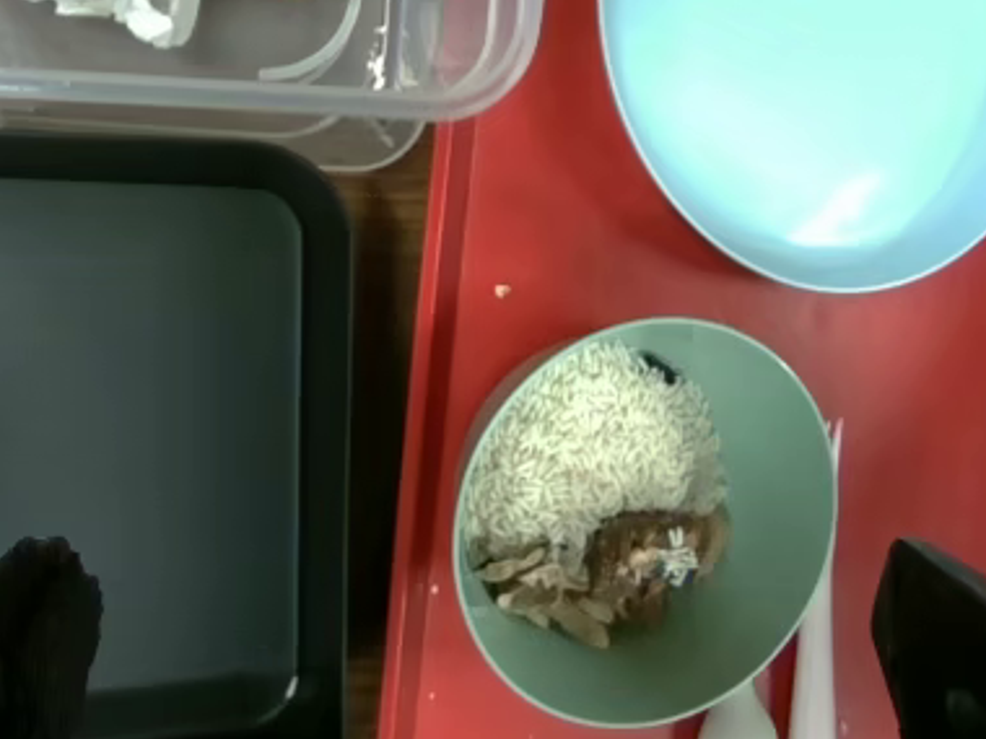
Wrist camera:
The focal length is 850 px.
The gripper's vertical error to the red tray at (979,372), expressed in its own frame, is 0.100 meters down.
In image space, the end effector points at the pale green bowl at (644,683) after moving down.
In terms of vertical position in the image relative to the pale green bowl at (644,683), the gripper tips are further up.
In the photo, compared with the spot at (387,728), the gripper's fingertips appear higher.
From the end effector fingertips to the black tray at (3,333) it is 0.186 meters.
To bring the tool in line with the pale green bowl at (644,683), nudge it right.
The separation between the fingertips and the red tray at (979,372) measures 0.298 meters.
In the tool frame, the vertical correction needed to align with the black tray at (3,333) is 0.039 meters down.
